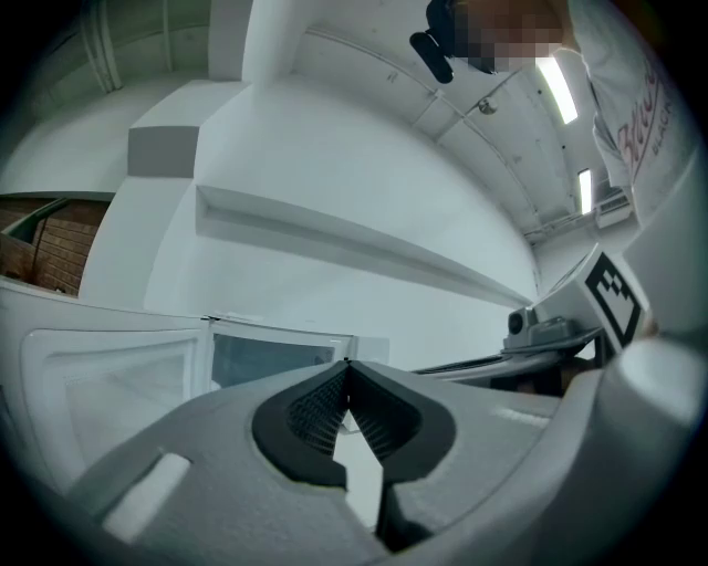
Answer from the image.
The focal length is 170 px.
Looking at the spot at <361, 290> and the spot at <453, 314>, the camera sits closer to the spot at <361, 290>.
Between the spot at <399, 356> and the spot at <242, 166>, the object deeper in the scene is the spot at <399, 356>.
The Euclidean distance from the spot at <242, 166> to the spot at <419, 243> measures 964 mm.
